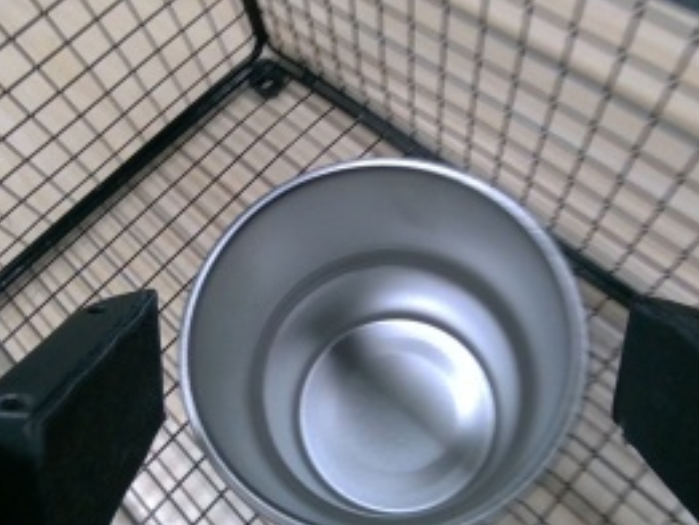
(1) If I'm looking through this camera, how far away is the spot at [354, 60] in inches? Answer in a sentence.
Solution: The spot at [354, 60] sits about 8.7 in away.
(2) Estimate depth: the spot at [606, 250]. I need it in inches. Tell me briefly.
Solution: Maybe 7.8 in.
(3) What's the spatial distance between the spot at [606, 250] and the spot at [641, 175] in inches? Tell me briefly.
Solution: Best guess: 1.6 in.
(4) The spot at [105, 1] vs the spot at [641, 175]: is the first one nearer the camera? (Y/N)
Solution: N
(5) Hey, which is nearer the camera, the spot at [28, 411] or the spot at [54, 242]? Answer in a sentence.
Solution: The nearer one is the spot at [28, 411].
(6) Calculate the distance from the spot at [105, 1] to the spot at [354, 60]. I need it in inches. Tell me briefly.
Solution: Roughly 6.4 in.
